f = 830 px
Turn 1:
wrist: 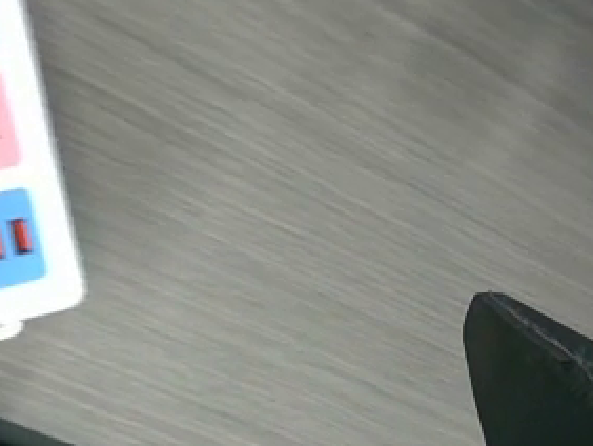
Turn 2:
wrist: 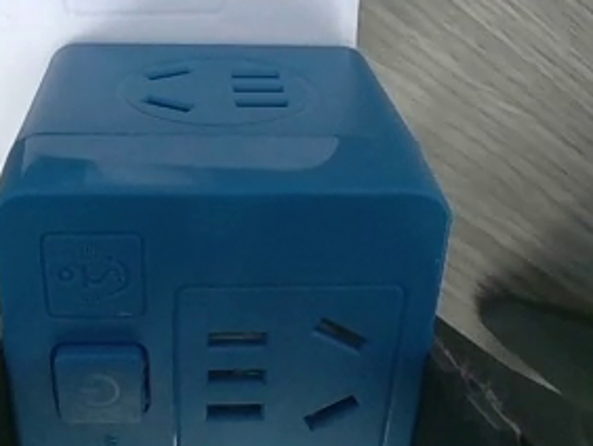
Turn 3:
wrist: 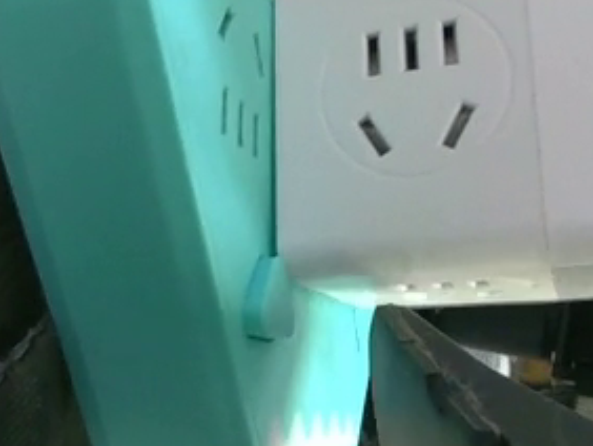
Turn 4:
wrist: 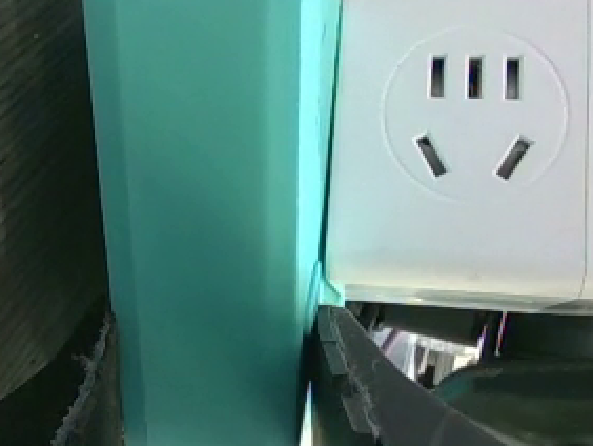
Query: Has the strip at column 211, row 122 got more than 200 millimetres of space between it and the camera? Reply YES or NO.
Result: NO.
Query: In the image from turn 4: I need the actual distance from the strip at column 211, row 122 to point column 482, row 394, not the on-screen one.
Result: ~80 millimetres
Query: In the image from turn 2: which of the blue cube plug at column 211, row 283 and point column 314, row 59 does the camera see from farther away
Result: point column 314, row 59
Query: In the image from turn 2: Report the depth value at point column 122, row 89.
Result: Depth: 129 millimetres.
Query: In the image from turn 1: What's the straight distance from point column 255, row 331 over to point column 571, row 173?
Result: Around 165 millimetres, point to point.
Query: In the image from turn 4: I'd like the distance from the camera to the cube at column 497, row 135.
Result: It's 146 millimetres away.
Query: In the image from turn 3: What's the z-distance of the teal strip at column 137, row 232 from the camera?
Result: Around 117 millimetres.
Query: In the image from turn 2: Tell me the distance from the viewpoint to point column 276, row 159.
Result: Maybe 110 millimetres.
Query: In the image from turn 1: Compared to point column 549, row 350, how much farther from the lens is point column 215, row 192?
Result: Roughly 220 millimetres farther from the camera.
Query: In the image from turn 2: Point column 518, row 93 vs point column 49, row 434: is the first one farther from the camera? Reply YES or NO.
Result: YES.
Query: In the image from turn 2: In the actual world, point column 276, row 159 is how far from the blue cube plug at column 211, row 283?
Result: Looks like 19 millimetres.
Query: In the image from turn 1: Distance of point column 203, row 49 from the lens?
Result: It's roughly 328 millimetres from the lens.
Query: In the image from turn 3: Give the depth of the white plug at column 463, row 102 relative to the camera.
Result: It's 137 millimetres away.
